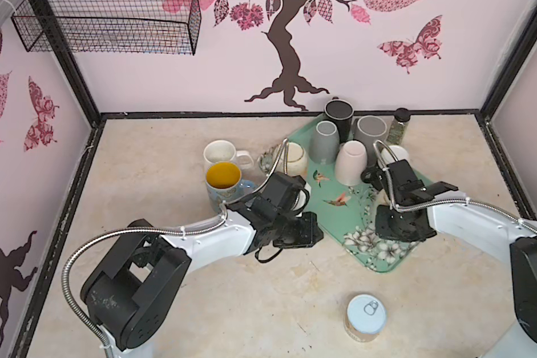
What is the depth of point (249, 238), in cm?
65.4
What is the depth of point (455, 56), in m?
1.167
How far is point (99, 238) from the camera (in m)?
0.475
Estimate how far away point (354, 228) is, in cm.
98.6
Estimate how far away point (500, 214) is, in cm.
57.0
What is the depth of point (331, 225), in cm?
99.1
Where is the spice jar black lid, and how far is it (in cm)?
(396, 133), 112.6 cm
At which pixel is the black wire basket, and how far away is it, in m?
(88, 0), 0.950 m
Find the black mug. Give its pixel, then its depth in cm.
(339, 110), 111.1 cm
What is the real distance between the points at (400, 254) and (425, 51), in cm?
56.8
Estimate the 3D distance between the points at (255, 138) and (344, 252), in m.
0.414
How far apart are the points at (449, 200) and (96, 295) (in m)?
0.509
